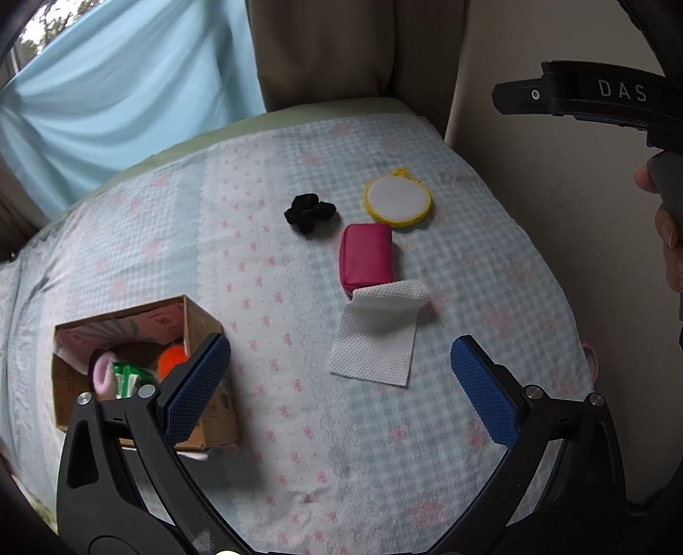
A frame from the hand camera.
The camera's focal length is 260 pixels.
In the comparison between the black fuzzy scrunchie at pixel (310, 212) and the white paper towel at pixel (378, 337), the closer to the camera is the white paper towel.
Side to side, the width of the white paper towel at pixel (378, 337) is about 9.5 cm.
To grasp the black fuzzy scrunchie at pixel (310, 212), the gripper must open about 5.4 cm.
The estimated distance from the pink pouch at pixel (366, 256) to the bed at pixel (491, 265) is 19.8 cm.
